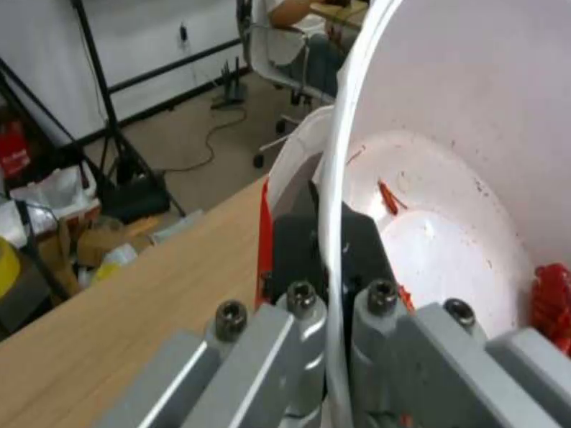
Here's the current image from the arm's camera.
(1) What is the distance between the camera and point column 407, row 133? Answer in a sentence.
Solution: Point column 407, row 133 appears at a camera distance of 216 millimetres.
(2) What distance separates point column 71, row 162 from the camera? Answer in a sentence.
Solution: Point column 71, row 162 is at a depth of 2245 millimetres.
(3) Between point column 159, row 89 and point column 26, row 169, which is at greater depth? Answer in a sentence.
Solution: Out of point column 159, row 89 and point column 26, row 169, the one further from the camera is point column 159, row 89.
(4) what is distance of point column 75, row 407 to the camera
Answer in a sentence.
Solution: The depth of point column 75, row 407 is 438 millimetres.
(5) Report the depth value at point column 425, row 339. Answer in a sentence.
Solution: Measured from the camera, point column 425, row 339 is 80 millimetres away.
